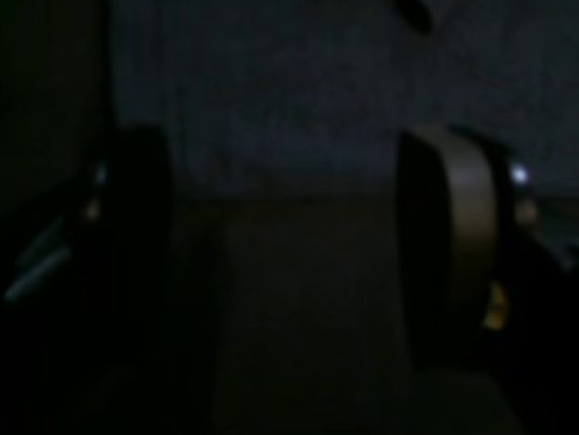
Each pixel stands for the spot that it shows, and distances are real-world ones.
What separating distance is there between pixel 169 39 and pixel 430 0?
94mm

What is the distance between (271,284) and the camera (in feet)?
0.644

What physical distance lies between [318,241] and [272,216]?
0.019 meters

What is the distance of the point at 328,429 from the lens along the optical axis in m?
0.208

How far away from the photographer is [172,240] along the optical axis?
0.602 feet

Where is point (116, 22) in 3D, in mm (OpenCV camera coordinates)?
(-51, -57, 167)

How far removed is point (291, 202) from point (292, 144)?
2.0 cm

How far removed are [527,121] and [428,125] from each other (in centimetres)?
4.8

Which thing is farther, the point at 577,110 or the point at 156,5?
the point at 577,110

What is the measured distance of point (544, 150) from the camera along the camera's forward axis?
0.233 meters

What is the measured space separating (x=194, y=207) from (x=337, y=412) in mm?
90

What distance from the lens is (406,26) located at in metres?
0.202

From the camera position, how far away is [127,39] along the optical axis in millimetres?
169

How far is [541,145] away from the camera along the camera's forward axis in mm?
232

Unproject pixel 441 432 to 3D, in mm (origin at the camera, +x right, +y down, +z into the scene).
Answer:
(59, 83, 226)

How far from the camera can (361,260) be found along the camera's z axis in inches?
8.13

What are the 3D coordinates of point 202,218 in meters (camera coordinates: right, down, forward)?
(-0.028, 0.000, 0.185)

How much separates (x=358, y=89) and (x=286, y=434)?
12.2 centimetres

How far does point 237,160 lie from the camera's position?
185 millimetres

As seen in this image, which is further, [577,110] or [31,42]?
[577,110]
